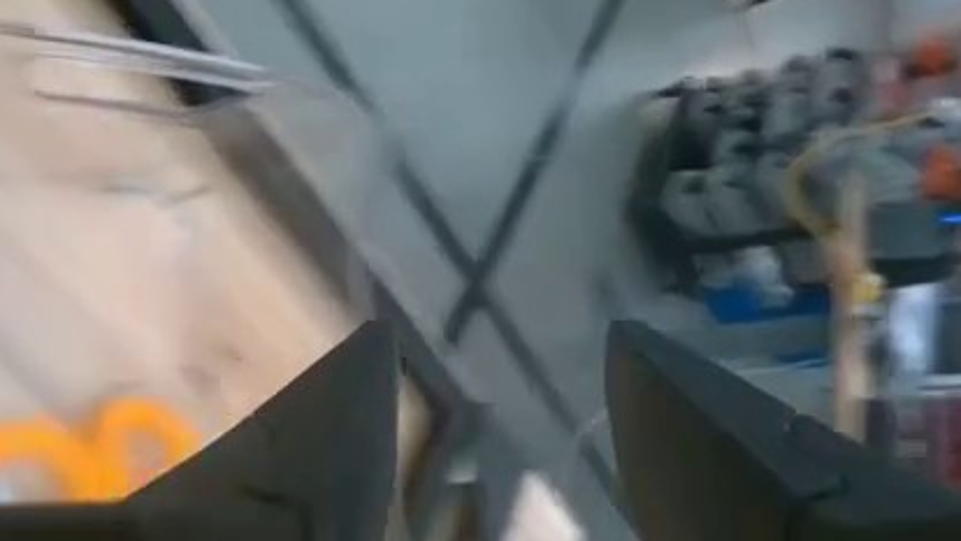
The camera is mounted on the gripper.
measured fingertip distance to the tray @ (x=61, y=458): 9in
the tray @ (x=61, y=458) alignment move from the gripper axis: left by 6in, down by 5in
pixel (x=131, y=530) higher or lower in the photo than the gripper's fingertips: lower
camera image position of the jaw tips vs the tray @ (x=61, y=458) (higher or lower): higher
